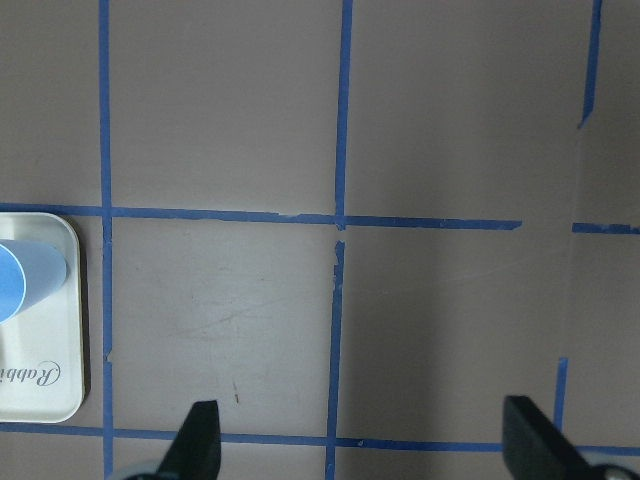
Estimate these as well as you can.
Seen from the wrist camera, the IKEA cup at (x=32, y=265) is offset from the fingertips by 275 mm to the left.
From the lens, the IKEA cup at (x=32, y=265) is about 416 mm away.
